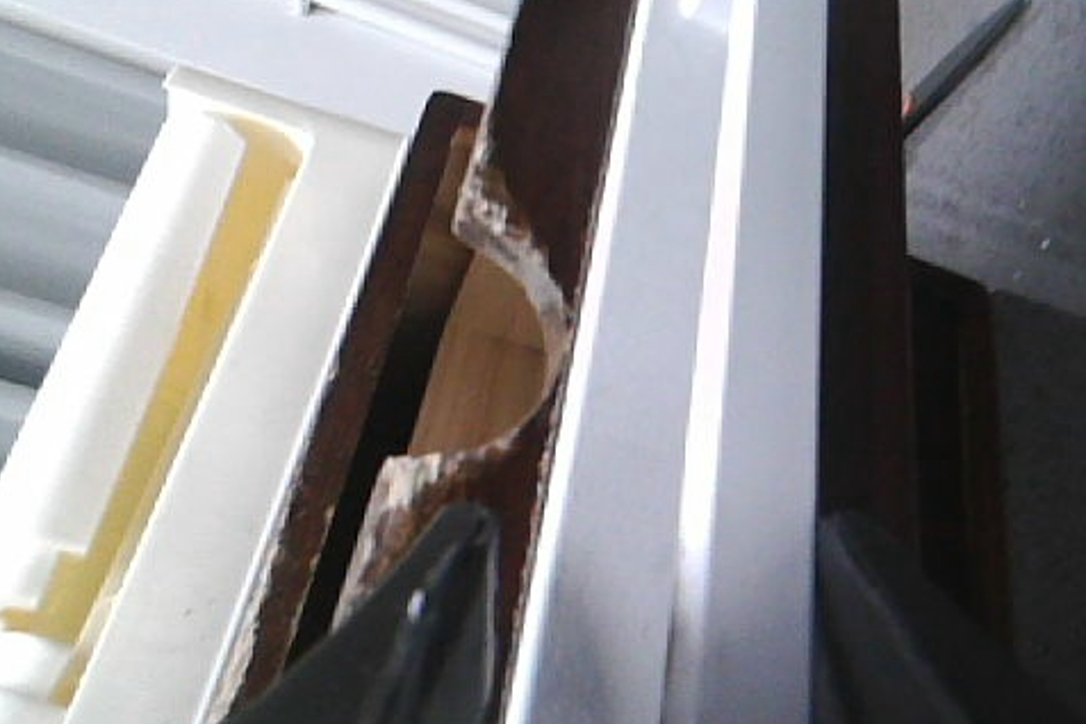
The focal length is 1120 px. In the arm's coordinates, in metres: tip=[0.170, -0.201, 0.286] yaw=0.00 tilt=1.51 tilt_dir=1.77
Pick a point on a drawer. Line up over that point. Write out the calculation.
Drawer: pixel (684, 340)
Going straight down, the gripper lands at: (646, 587)
Error right in the image ≈ 0.019 m
Error up in the image ≈ 0.018 m
Image right, in the arm's axes = (cos(yaw), sin(yaw)) = (cos(0.00), sin(0.00)) = (1.000, 0.000)
Image up, in the arm's axes = (-sin(yaw), cos(yaw)) = (0.000, 1.000)
Move = error right × image right + error up × image up = 0.019 × (1.000, 0.000) + 0.018 × (0.000, 1.000) = (0.019, 0.018) m
Target = tip + move = (0.170, -0.201) + (0.019, 0.018) = (0.189, -0.183) m
Length of the move = √(0.019² + 0.018²) = 0.026 m
Already lined up (within 0.02 m)? 0.026 ≥ 0.02, so no
